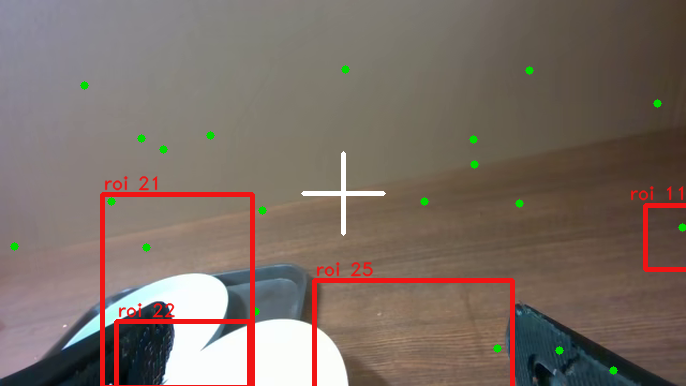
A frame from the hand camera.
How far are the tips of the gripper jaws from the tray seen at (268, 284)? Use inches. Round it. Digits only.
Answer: 14
